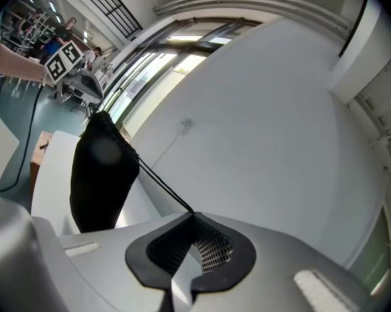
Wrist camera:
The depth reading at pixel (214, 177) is 25.8 in.
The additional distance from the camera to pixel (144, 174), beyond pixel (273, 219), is 12.2 in.
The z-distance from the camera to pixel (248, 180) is 23.3 in.
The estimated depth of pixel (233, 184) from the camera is 24.1 in.
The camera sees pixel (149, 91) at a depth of 62.2 in.
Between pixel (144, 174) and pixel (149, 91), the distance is 59.6 in.
